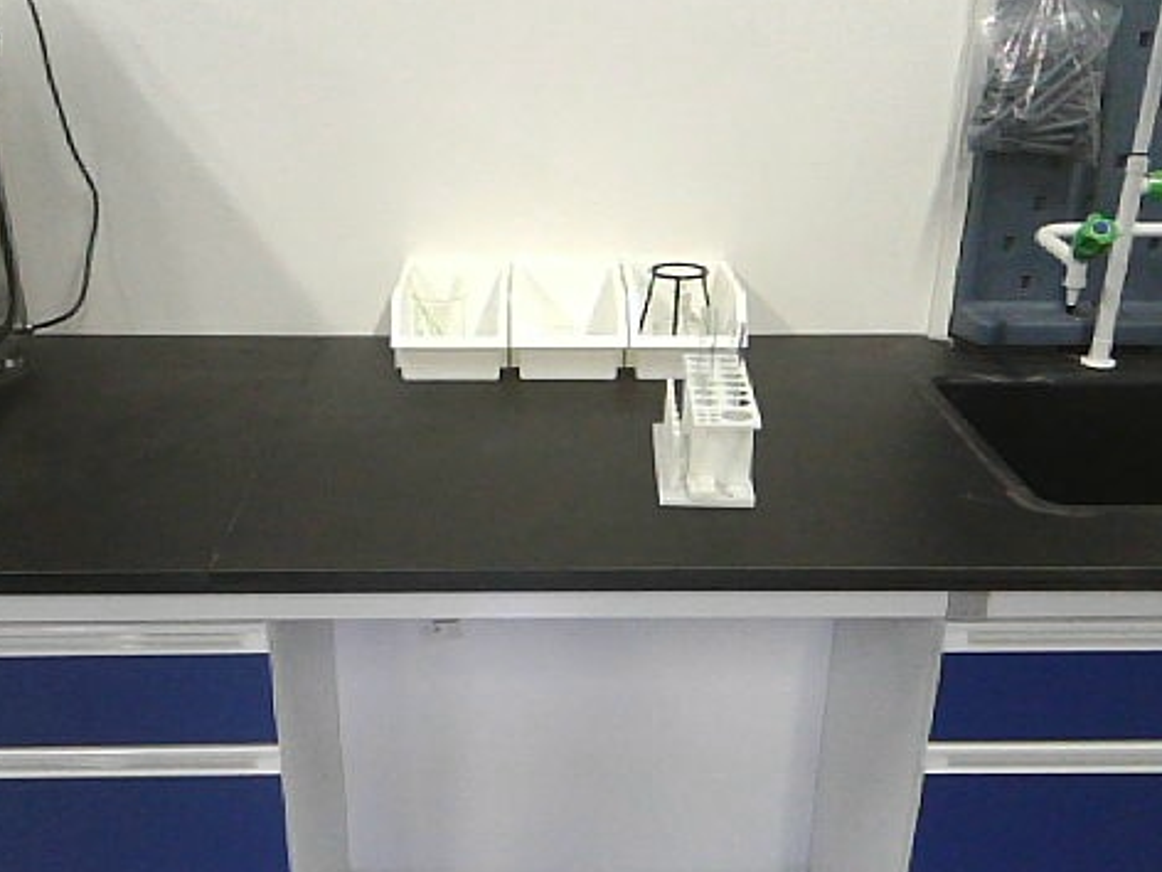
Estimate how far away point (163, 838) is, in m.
1.311
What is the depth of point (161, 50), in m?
1.660
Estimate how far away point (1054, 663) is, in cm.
121.5
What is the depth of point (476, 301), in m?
1.754
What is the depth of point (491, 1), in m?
1.623
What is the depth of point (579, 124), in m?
1.685
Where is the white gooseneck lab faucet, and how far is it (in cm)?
(1069, 250), 144.7 cm
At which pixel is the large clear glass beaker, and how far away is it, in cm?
(436, 314), 172.4 cm
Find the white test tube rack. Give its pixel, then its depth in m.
(705, 444), 1.262 m
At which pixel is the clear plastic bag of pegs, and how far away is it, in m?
(1049, 16), 1.580 m
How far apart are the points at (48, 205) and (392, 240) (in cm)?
49.8
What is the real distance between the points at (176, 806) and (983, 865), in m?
0.873
